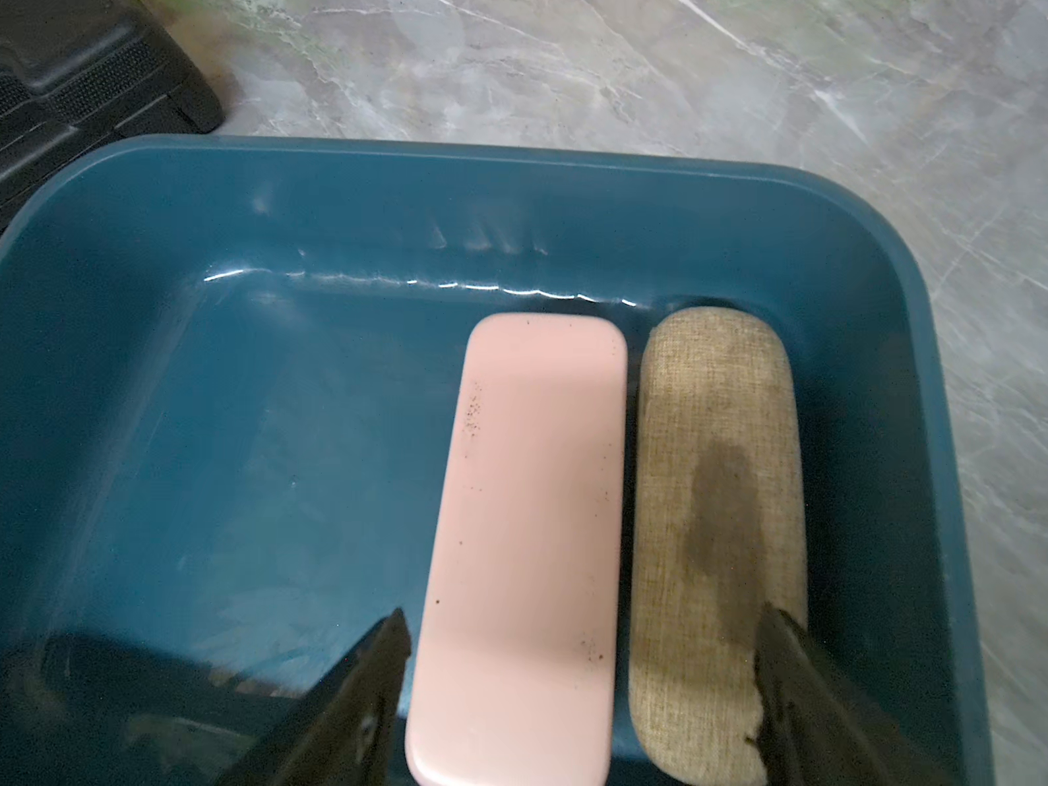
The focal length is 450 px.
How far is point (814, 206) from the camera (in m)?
0.160
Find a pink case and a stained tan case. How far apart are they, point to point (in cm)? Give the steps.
Pink case: pixel (517, 639), depth ≈ 15.4 cm
Stained tan case: pixel (719, 512), depth ≈ 15.7 cm
Gap in the image plane ≈ 8.2 cm
Depth gap = 15.7 − 15.4 = 0.3 cm
Distance = √(gap in the image plane² + depth gap²) = √(8.2² + 0.3²) = 8.2 cm
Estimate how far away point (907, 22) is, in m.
0.278
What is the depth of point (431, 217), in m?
0.201
